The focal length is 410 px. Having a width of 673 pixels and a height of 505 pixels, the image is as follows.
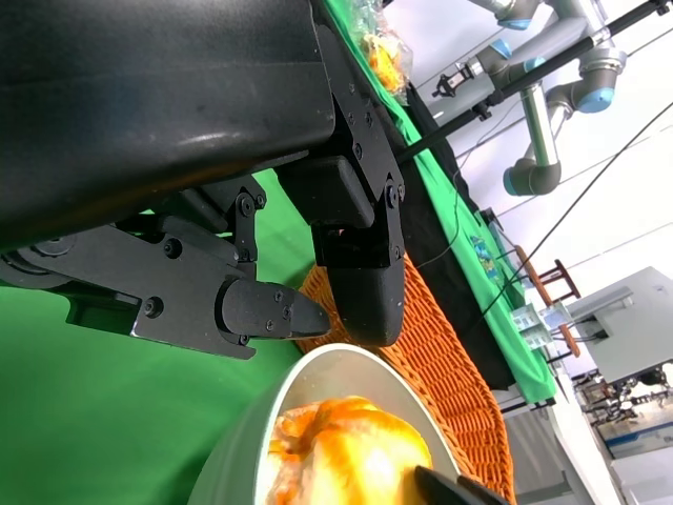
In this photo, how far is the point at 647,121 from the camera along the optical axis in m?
1.699

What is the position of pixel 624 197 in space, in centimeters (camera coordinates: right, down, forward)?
(122.2, -24.7, 177.7)

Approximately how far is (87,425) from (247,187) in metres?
0.152

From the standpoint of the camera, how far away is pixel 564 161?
5.908ft

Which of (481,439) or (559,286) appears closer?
(481,439)

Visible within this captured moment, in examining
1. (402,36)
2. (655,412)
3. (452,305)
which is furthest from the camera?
(655,412)

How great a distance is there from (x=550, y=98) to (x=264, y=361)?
5.371 ft

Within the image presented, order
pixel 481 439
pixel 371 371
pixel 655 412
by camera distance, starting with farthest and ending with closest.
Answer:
pixel 655 412 > pixel 481 439 > pixel 371 371

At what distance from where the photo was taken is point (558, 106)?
5.025ft

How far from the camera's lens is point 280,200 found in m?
0.468

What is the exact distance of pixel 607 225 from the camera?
1.811 m

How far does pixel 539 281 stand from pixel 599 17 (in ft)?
3.420

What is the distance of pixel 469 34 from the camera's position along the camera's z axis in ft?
5.323

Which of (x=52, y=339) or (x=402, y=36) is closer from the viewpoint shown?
(x=52, y=339)

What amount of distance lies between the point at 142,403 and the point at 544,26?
177.7cm

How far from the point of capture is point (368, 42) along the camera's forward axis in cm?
94.1

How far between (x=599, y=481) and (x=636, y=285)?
659 millimetres

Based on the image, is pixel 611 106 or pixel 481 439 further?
pixel 611 106

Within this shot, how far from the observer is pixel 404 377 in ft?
0.994

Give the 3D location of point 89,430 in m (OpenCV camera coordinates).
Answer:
(-0.126, 0.088, 0.202)

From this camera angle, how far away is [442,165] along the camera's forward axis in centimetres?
117.0

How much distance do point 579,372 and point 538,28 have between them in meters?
1.757

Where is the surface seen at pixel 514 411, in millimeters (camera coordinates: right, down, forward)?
(432, 400, 1036)
